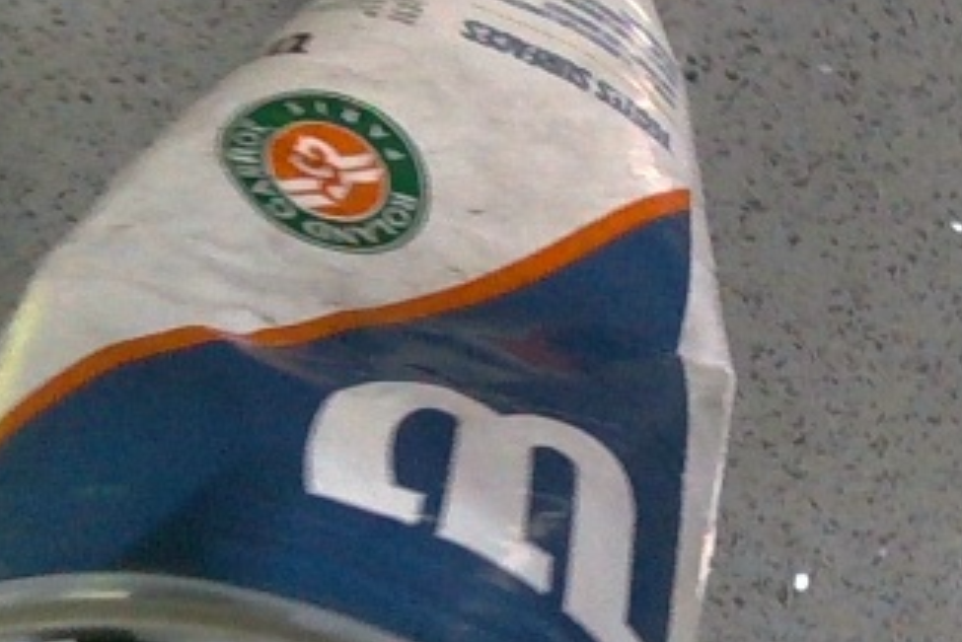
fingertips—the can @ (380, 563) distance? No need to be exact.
0.03 m.
